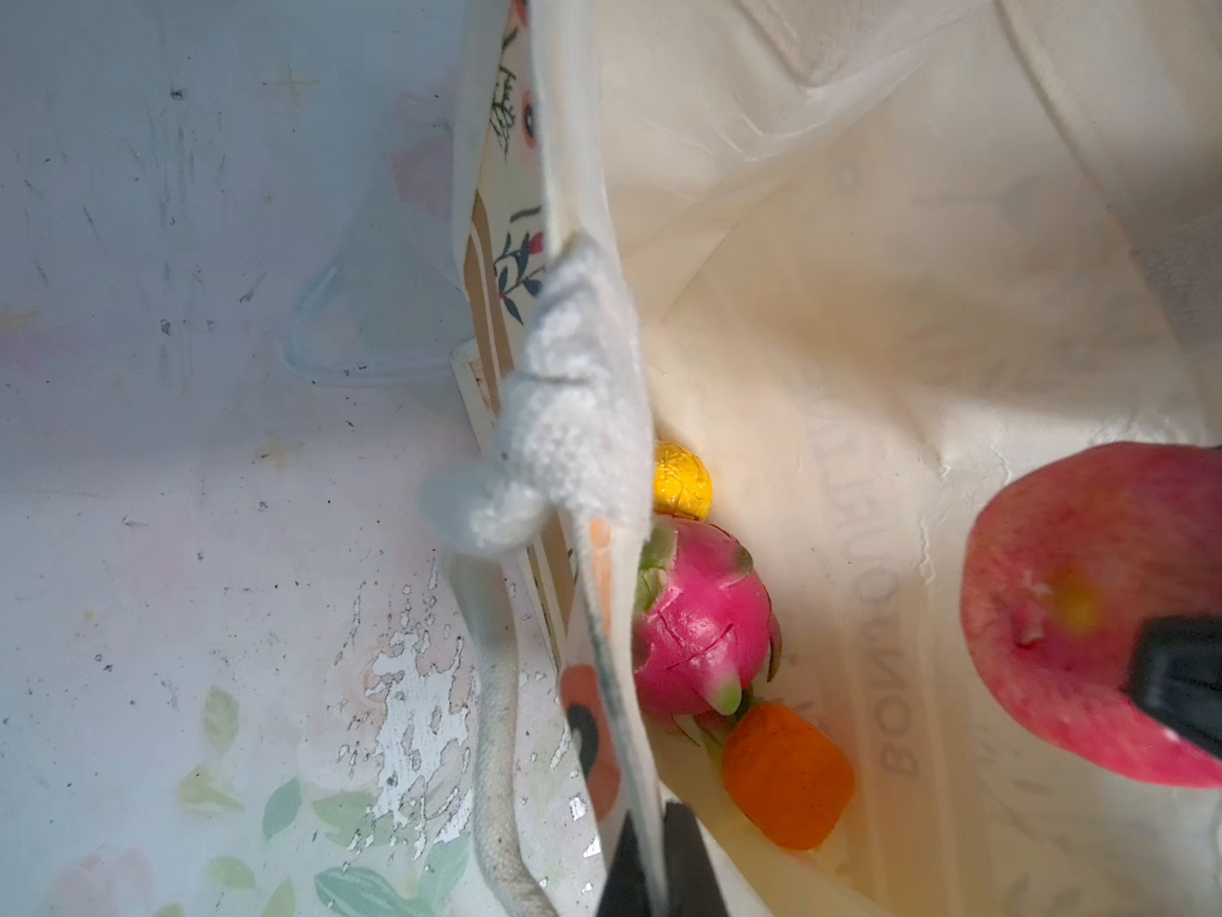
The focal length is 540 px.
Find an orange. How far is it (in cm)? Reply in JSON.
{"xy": [787, 774], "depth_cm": 24.8}
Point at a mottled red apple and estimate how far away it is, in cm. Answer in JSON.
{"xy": [1146, 605], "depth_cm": 9.2}
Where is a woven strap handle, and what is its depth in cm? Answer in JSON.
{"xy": [572, 404], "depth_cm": 7.5}
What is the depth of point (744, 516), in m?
0.29
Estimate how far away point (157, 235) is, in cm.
29.8
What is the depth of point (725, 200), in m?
0.20
